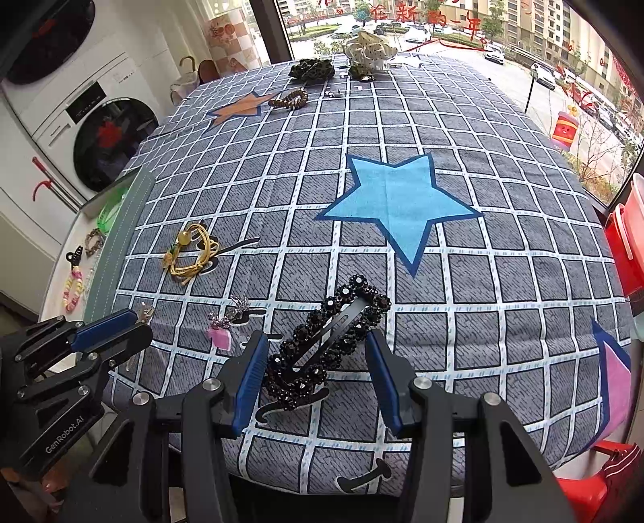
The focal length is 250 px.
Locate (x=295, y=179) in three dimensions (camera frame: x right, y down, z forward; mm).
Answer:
(-19, -90, 220)

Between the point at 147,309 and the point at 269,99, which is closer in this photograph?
the point at 147,309

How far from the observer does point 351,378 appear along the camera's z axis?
0.135 metres

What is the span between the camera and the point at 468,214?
0.553ft

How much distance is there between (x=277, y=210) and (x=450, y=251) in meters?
0.142

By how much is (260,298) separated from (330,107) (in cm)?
27.6

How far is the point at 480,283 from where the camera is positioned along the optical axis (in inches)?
5.61

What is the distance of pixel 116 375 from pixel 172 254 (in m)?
0.134

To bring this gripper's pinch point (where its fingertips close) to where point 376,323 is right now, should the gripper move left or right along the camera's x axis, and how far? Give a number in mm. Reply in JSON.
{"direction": "right", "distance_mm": 31}

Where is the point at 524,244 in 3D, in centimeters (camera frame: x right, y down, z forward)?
(16.7, -2.4, 14.5)

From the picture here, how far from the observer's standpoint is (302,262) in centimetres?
17.7

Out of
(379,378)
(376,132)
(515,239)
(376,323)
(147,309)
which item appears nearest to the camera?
(379,378)

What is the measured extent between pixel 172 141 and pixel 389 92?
1.268ft

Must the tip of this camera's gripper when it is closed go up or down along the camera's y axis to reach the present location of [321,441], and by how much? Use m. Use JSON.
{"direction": "down", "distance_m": 0.060}

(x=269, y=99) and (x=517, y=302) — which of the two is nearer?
(x=517, y=302)

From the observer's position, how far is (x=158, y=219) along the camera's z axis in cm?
24.5

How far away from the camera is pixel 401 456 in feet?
0.341

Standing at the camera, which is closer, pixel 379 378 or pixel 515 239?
pixel 379 378

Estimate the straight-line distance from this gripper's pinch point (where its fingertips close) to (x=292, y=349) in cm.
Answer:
1.9

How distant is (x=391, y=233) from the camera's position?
17.4 centimetres

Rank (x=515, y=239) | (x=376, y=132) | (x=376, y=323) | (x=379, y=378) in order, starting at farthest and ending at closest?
(x=376, y=132), (x=515, y=239), (x=376, y=323), (x=379, y=378)

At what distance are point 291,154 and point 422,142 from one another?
0.461ft

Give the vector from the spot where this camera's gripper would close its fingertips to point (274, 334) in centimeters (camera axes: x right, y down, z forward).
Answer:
(-2.7, 0.2, 2.7)

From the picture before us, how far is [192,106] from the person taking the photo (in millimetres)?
454

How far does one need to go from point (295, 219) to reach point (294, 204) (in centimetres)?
1.7

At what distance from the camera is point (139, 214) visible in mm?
261

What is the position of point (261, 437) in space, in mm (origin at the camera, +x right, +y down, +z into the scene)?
(-33, 101, 126)
